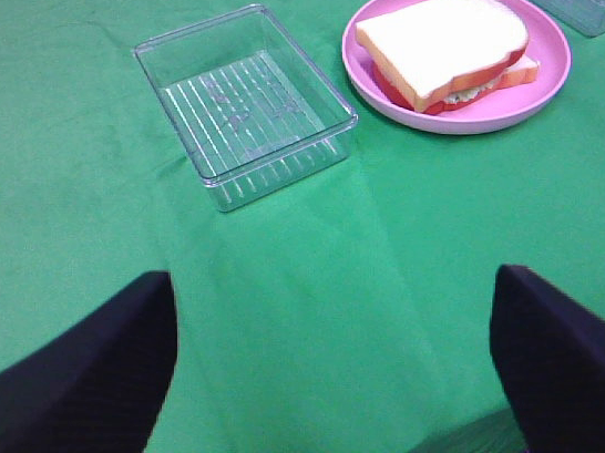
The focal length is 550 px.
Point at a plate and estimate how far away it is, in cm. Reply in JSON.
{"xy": [509, 106], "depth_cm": 49.7}
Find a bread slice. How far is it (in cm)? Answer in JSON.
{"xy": [442, 45], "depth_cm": 48.6}
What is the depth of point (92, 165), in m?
0.474
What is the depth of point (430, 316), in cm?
37.5
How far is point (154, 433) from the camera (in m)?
0.333
